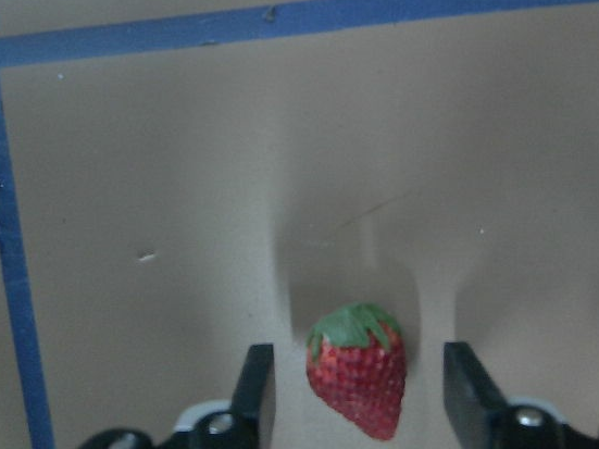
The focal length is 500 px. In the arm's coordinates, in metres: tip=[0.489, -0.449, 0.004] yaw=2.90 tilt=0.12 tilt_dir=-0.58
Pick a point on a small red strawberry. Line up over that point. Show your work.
Small red strawberry: at (357, 384)
Spot straight below the gripper: (358, 371)
Error right in the picture: about 0.001 m
Error up in the picture: about 0.004 m
Picture right, in the arm's axes = (cos(yaw), sin(yaw)) = (cos(2.90), sin(2.90)) = (-0.971, 0.239)
Picture up, in the arm's axes = (-sin(yaw), cos(yaw)) = (-0.239, -0.971)
Move = error right * picture right + error up * picture up = 0.001 * (-0.971, 0.239) + 0.004 * (-0.239, -0.971) = (-0.002, -0.004) m
Target = tip + move = (0.489, -0.449) + (-0.002, -0.004) = (0.487, -0.453) m
Distance to move = sqrt((-0.002)^2 + (-0.004)^2) = 0.004 m
Lined up to begin with (within 0.02 m)? 0.004 < 0.02, so yes
